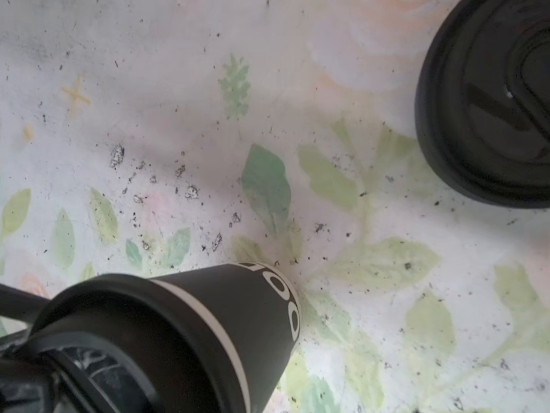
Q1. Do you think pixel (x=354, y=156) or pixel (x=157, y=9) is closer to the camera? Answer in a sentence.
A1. That's pixel (x=354, y=156).

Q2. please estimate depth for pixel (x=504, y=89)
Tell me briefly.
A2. Around 12.9 centimetres.

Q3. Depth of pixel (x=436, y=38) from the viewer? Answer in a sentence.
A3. It's roughly 14.6 centimetres from the lens.

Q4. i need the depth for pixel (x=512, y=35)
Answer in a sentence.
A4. Its depth is about 12.7 centimetres.

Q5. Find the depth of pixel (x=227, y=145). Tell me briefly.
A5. Roughly 21.9 centimetres from the viewpoint.

